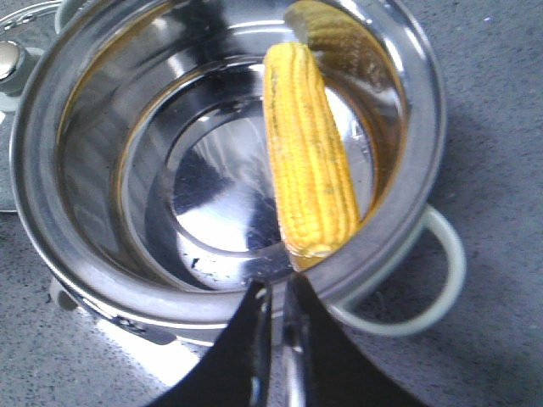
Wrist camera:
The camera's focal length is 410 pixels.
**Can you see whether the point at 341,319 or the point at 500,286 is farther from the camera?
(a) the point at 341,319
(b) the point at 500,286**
(b)

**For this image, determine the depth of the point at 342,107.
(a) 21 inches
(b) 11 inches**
(b)

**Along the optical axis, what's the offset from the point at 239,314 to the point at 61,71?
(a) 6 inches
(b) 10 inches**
(a)

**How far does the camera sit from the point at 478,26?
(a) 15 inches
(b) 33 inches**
(a)

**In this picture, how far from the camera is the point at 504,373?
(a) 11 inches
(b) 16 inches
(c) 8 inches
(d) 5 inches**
(a)

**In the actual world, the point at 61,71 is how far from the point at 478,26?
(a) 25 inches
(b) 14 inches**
(b)

